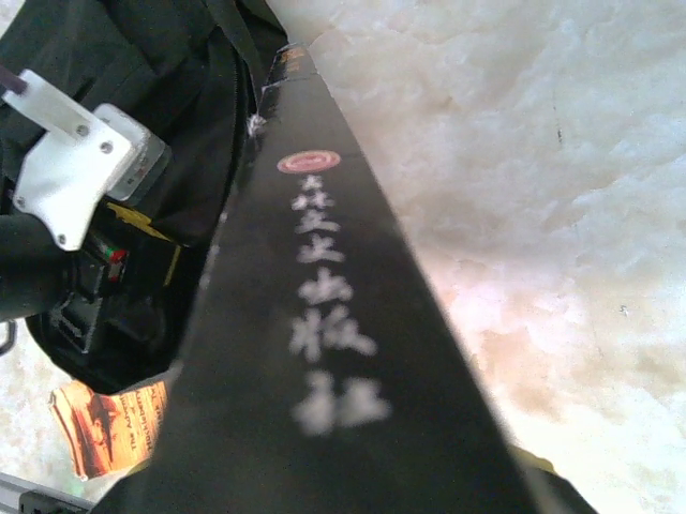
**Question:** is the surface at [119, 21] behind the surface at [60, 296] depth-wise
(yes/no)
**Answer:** yes

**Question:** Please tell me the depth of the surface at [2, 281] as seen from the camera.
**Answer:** The camera is 197 mm from the surface at [2, 281].

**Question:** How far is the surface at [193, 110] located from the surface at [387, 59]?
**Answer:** approx 154 mm

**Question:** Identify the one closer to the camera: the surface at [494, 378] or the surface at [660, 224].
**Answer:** the surface at [660, 224]

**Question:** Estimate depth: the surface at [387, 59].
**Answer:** The surface at [387, 59] sits about 328 mm away.

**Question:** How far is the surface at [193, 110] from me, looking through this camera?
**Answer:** I'd estimate 312 mm.

